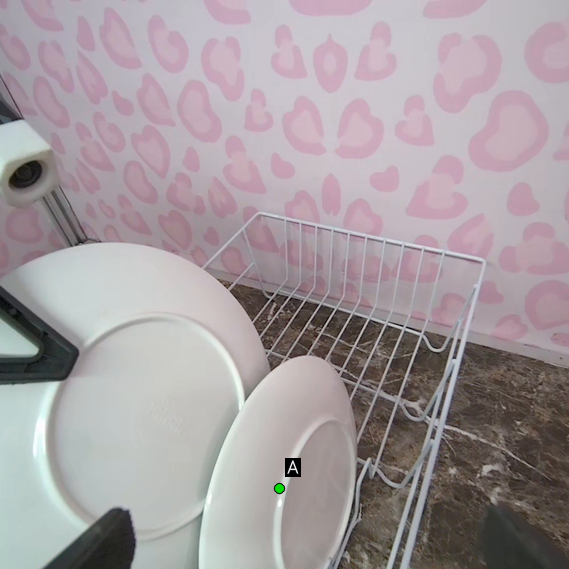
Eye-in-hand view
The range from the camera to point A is 0.221 m.
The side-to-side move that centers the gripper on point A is 0.017 m to the left.
